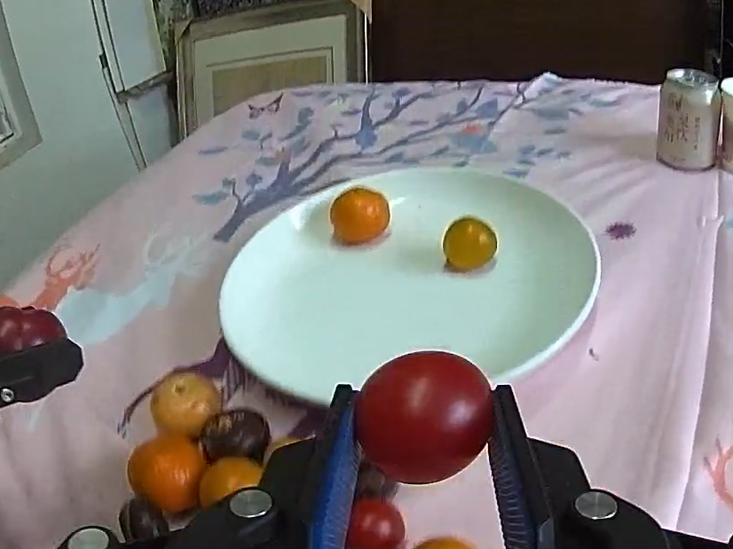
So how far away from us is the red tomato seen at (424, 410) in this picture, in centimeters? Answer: It's 10.8 centimeters away.
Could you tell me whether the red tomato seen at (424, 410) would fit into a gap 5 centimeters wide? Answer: Yes.
